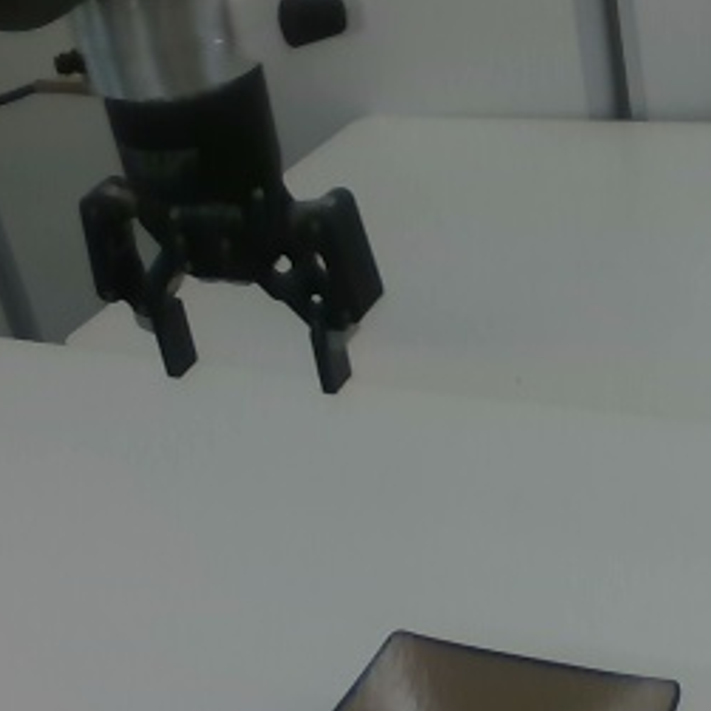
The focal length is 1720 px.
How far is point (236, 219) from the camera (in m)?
0.82
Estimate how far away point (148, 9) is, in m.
0.73
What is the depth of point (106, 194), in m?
0.85
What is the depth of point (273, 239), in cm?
81.5
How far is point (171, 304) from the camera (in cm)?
88.4
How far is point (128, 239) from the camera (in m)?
0.87
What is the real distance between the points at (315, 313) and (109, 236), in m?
0.12
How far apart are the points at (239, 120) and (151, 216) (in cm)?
8.4
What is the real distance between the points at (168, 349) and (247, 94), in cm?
16.0
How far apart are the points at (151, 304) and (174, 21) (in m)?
0.17
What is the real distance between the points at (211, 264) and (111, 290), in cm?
6.6
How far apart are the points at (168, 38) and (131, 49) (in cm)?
1.7
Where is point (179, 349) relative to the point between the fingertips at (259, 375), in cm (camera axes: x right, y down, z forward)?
-4.2, -1.4, 0.8
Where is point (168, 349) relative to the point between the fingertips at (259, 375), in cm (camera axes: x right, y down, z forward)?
-4.7, -1.3, -0.1
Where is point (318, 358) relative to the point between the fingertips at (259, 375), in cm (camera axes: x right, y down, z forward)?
3.4, -0.6, -3.8
